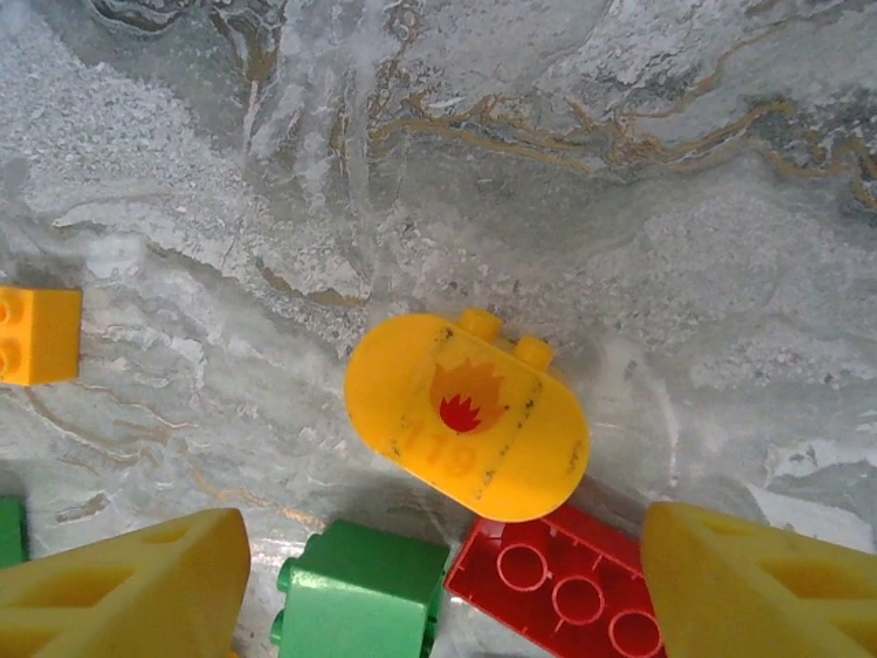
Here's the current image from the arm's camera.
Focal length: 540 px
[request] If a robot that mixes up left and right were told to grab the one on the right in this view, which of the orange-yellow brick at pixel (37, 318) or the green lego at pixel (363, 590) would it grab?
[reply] the orange-yellow brick
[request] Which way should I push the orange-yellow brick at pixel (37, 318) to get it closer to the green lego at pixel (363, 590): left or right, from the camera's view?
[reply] right
